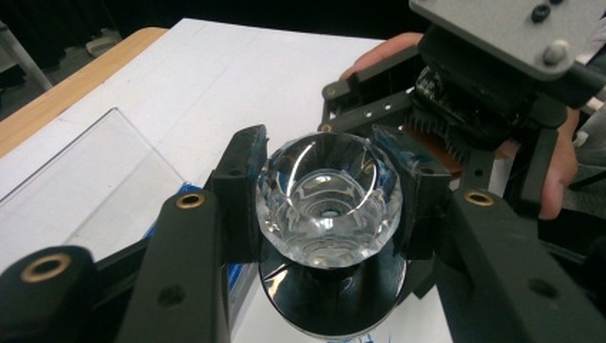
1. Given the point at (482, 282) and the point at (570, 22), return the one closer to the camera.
the point at (482, 282)
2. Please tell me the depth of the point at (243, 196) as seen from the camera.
82 mm
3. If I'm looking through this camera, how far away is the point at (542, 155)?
134 mm
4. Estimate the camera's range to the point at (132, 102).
385 mm
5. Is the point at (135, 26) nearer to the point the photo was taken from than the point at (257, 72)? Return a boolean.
false
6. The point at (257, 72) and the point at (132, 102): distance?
163 mm
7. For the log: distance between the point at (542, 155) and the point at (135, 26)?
1348 mm
